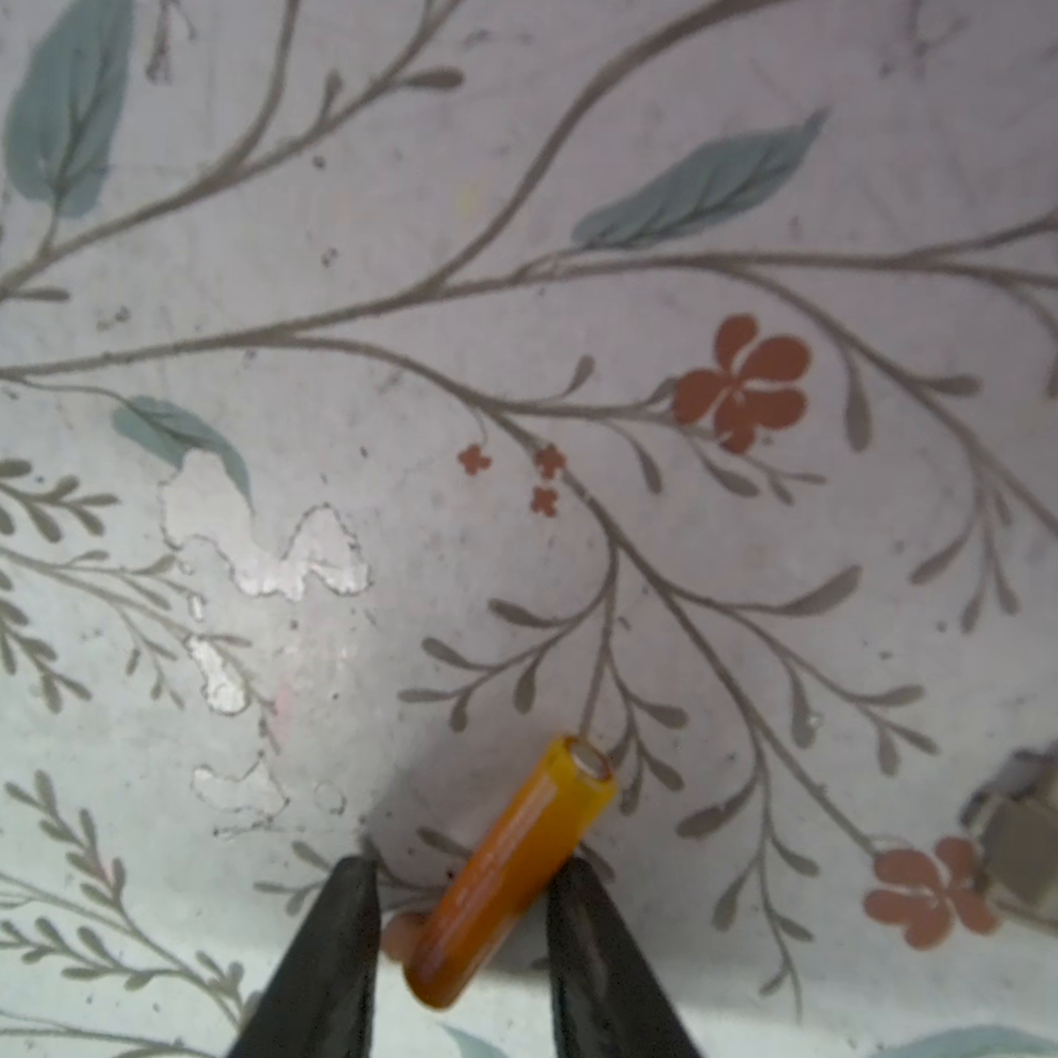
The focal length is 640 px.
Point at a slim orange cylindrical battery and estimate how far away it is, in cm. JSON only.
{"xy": [568, 791], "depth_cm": 8.5}
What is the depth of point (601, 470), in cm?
8.2
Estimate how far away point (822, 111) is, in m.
0.07
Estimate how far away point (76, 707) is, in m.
0.10
